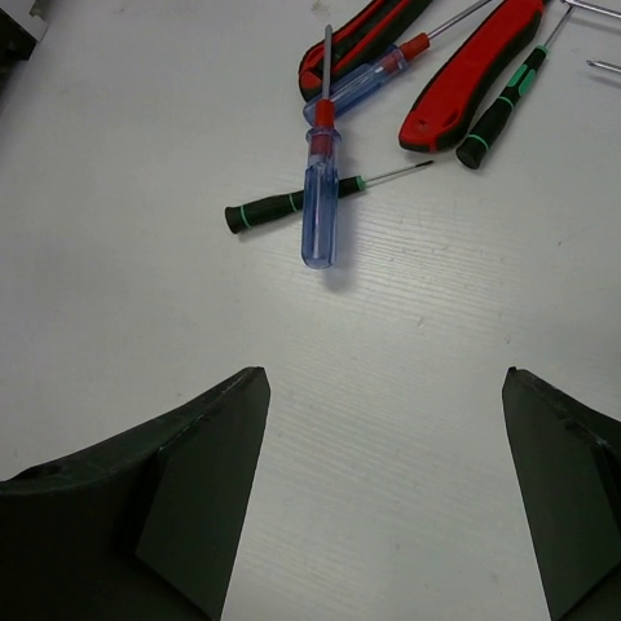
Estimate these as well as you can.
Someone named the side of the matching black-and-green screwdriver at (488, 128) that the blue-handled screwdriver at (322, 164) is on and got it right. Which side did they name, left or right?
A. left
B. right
A
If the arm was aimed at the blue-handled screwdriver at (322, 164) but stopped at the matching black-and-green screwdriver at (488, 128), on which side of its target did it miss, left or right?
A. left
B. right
B
